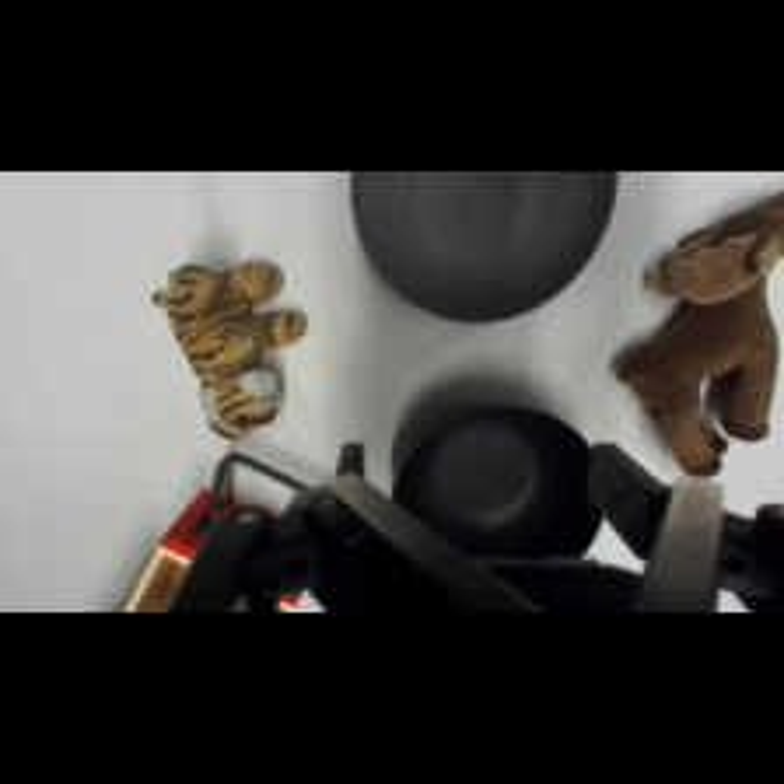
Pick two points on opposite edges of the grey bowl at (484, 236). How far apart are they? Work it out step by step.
Actual size: about 16.2 cm
Opposite edges: (362, 246), (596, 246)
Apparent size = 596 - 362 = 234 px
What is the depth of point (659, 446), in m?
0.40
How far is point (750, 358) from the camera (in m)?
0.32
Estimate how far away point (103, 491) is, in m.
0.41
